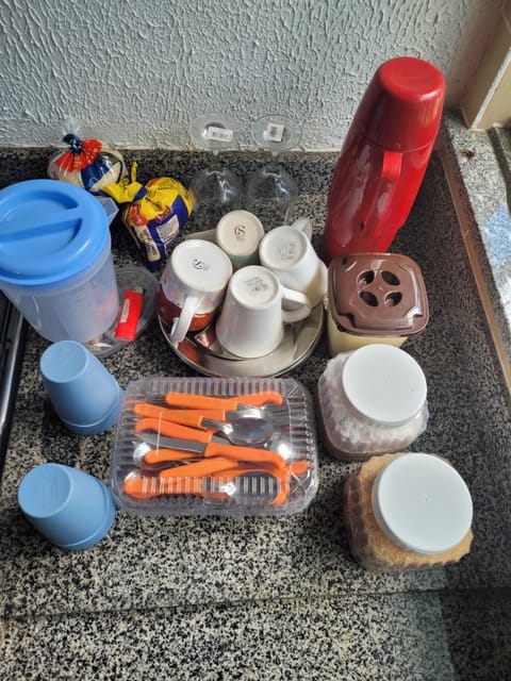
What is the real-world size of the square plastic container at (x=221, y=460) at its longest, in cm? about 22.7 cm
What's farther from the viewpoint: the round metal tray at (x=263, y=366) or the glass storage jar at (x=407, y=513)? the round metal tray
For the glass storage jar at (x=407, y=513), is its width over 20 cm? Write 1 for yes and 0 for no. 0
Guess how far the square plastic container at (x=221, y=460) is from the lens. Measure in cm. about 92.4 cm
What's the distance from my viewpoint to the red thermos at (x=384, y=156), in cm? about 91.7 cm
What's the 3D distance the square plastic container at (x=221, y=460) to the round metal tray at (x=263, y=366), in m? about 0.141 m
